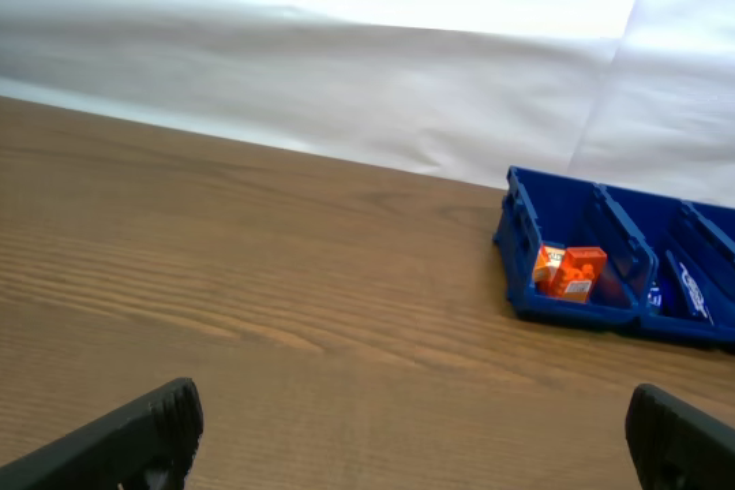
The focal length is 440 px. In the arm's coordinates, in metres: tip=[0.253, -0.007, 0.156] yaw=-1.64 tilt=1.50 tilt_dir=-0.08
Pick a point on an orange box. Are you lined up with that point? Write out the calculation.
Orange box: at (576, 277)
Spot straight below the gripper: below the image
Offset right in the image ~ 0.155 m
Offset up in the image ~ 0.258 m
Image right, in the arm's axes = (cos(yaw), sin(yaw)) = (cos(-1.64), sin(-1.64)) = (-0.069, -0.998)
Image up, in the arm's axes = (-sin(yaw), cos(yaw)) = (0.998, -0.069)
Move = offset right * image right + offset up * image up = 0.155 * (-0.069, -0.998) + 0.258 * (0.998, -0.069) = (0.247, -0.172) m
New position = tip + move = (0.253, -0.007) + (0.247, -0.172) = (0.500, -0.179) m
Length of the move = sqrt(0.247**2 + (-0.172)**2) = 0.301 m
Lined up (within 0.02 m)? 0.301 >= 0.02, so no
